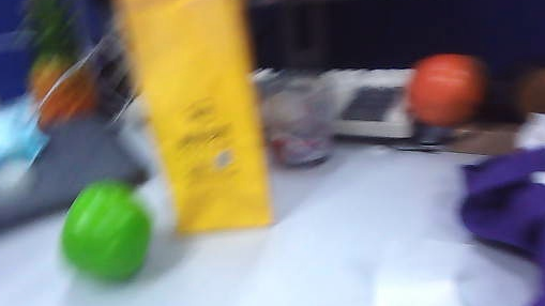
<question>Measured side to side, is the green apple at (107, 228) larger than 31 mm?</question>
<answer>yes</answer>
